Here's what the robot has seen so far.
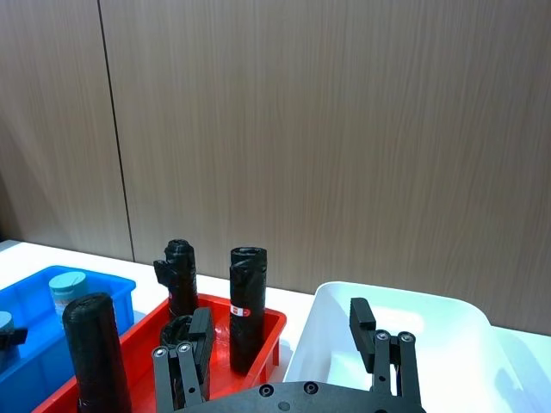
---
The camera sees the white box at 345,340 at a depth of 465 mm.
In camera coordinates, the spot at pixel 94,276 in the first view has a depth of 544 mm.
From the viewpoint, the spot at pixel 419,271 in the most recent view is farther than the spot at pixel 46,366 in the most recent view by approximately 164 mm.
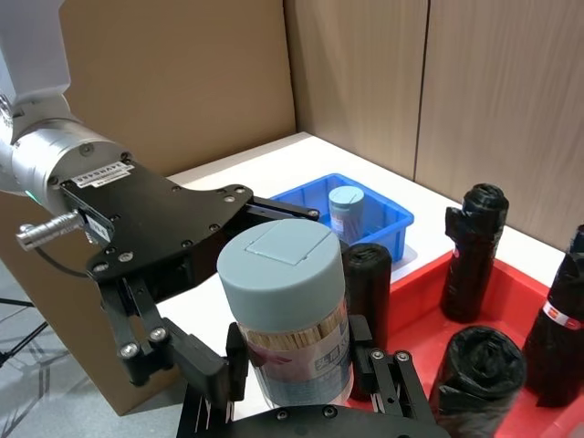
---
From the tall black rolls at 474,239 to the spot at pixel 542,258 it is 218 mm.
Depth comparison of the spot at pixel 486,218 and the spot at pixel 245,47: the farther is the spot at pixel 245,47.
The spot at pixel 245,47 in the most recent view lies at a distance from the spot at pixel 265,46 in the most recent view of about 51 mm.
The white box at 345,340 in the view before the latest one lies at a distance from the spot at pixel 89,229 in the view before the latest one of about 604 mm.
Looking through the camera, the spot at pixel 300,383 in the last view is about 137 mm away.
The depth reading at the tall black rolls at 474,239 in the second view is 345 mm.
